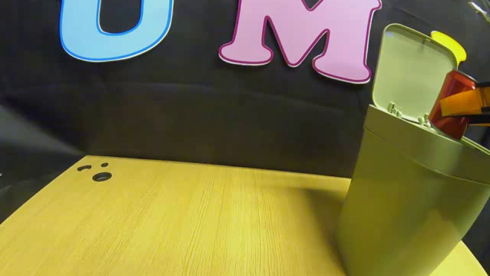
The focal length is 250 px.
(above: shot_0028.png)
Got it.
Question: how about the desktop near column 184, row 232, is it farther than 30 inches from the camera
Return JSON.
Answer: {"estimate": false}

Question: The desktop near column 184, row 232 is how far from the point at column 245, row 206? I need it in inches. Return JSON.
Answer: {"estimate_in": 6.2}

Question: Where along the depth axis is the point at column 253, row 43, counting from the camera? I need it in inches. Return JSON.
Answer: {"estimate_in": 20.3}

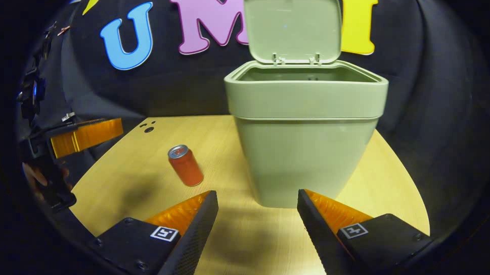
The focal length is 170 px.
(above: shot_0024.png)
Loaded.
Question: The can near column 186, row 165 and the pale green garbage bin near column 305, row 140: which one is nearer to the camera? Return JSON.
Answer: {"estimate": "pale green garbage bin"}

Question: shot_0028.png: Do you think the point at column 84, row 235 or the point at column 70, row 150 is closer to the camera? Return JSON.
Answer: {"estimate": "point at column 84, row 235"}

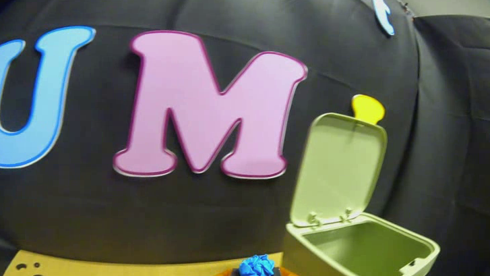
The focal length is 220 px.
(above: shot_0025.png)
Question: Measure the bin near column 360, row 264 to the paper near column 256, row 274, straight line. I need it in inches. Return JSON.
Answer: {"estimate_in": 13.7}

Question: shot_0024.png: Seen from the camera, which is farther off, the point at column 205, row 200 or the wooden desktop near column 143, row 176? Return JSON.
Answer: {"estimate": "wooden desktop near column 143, row 176"}

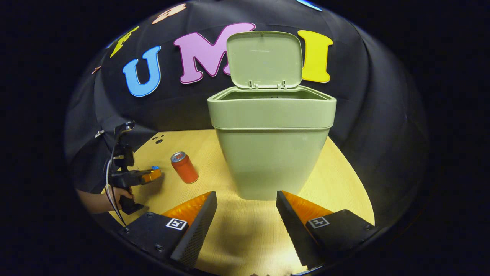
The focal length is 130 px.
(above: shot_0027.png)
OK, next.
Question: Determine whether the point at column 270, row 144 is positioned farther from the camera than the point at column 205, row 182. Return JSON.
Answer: {"estimate": false}

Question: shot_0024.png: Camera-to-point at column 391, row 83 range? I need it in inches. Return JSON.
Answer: {"estimate_in": 9.3}

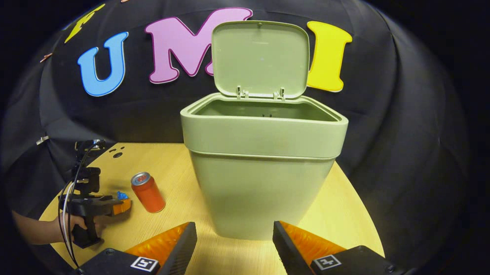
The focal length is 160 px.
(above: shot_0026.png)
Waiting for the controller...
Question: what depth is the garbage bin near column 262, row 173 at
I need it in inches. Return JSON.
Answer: {"estimate_in": 4.1}

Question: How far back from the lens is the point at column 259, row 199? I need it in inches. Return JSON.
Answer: {"estimate_in": 4.8}

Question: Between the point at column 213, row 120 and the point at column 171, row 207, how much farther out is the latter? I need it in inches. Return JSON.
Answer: {"estimate_in": 5.0}

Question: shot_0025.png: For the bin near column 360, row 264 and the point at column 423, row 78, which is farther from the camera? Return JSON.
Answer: {"estimate": "point at column 423, row 78"}

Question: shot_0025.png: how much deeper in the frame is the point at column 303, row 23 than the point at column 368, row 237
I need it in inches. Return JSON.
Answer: {"estimate_in": 5.5}

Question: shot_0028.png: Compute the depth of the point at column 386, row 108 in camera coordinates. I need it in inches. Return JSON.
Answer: {"estimate_in": 15.0}

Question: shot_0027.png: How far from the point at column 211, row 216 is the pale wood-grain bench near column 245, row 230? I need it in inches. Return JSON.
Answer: {"estimate_in": 3.2}

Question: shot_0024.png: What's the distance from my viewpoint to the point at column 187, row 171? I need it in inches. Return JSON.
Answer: {"estimate_in": 8.8}

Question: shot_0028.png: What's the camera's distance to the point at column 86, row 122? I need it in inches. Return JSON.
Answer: {"estimate_in": 22.3}

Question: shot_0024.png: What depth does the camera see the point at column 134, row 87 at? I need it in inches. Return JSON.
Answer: {"estimate_in": 15.1}

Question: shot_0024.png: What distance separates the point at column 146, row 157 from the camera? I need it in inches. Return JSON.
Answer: {"estimate_in": 13.1}

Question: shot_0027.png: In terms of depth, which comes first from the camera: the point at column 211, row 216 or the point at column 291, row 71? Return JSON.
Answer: {"estimate": "point at column 211, row 216"}

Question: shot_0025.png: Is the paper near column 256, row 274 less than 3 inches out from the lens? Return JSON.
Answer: {"estimate": false}

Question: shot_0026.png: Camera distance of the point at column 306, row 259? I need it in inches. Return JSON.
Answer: {"estimate_in": 2.4}

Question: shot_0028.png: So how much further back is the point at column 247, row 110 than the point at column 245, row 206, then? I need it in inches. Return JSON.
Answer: {"estimate_in": 3.2}

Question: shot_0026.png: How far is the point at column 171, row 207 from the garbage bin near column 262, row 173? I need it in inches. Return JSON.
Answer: {"estimate_in": 7.8}

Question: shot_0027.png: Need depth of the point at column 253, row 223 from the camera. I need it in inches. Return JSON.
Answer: {"estimate_in": 6.0}

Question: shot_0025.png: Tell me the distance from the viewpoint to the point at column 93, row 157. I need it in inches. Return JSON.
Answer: {"estimate_in": 13.2}

